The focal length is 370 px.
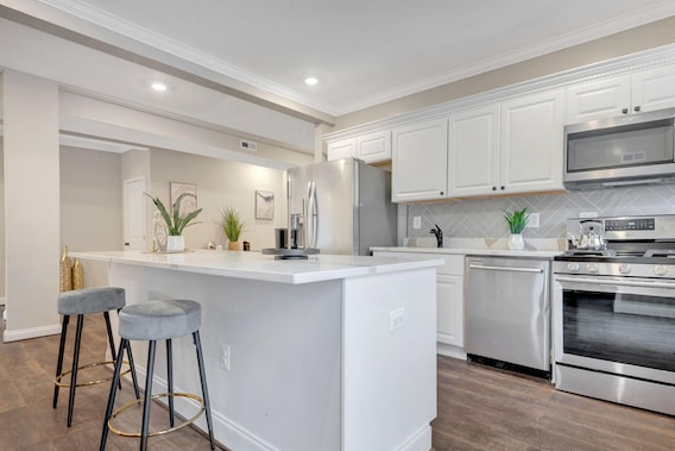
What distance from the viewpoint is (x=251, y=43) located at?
3.13 meters

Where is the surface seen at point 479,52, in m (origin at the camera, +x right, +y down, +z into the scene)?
(1.24, -1.50, 3.17)

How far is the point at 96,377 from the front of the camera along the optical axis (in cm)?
274

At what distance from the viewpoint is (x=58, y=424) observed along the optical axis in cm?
205

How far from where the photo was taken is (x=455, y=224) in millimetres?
3608

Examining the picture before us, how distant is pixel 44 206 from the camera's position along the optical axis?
3894 mm

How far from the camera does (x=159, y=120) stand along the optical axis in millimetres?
4934

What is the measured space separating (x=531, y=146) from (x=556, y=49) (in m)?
0.85

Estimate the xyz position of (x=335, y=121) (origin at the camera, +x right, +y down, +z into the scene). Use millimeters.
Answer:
(-15, -1292, 4624)

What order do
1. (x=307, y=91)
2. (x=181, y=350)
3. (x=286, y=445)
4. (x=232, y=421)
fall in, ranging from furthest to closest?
(x=307, y=91)
(x=181, y=350)
(x=232, y=421)
(x=286, y=445)

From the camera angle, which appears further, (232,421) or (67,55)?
(67,55)

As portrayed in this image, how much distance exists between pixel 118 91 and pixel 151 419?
3.52 metres

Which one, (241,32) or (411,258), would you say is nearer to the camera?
(411,258)

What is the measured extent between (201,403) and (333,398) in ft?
3.43

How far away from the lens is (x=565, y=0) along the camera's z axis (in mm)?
2442

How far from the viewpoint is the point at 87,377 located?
2.73 metres

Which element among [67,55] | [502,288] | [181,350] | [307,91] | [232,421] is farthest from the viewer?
[307,91]

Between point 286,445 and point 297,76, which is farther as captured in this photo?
point 297,76

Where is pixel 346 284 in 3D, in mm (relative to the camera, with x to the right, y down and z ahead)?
(34, 216, 1327)

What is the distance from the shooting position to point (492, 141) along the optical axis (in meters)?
3.07

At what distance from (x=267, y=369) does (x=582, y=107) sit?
2.77m

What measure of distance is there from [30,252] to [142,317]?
10.4ft

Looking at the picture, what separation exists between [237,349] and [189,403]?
0.61 meters
